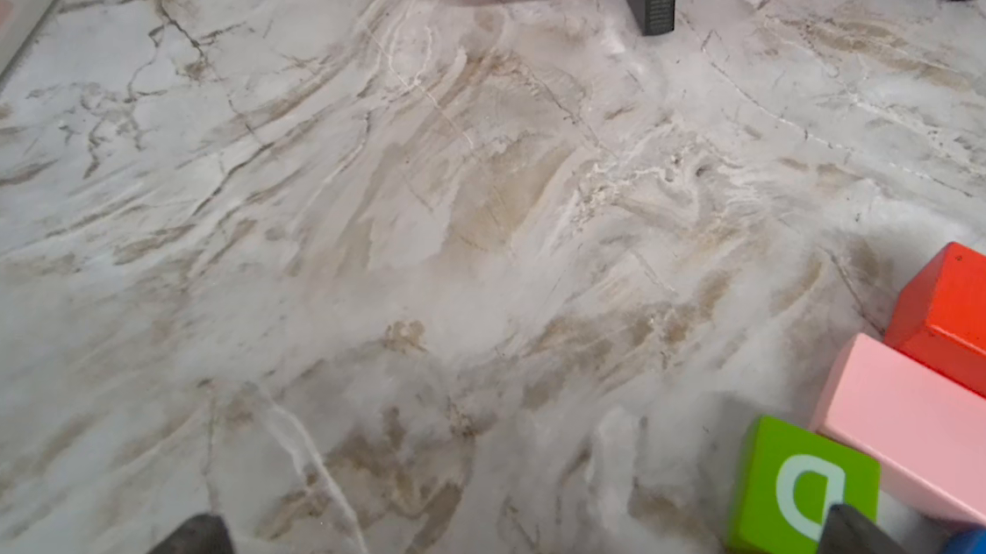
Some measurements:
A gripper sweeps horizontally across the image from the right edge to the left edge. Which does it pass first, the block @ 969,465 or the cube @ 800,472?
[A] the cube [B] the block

B

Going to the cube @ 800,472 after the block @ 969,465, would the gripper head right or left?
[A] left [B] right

A

